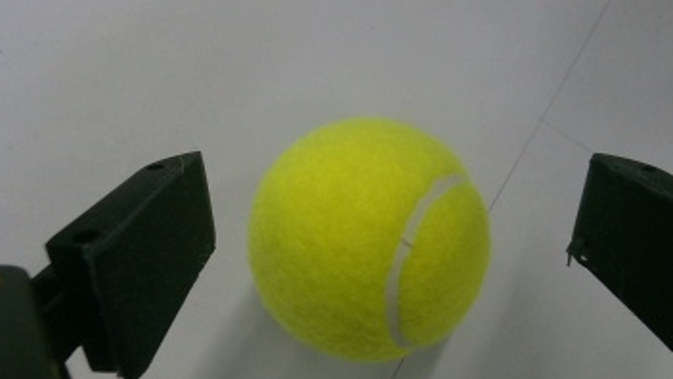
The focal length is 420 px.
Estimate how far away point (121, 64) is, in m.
0.159
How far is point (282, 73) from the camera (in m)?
0.168
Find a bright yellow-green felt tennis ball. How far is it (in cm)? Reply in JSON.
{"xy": [371, 238], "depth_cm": 8.6}
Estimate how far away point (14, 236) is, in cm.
13.6
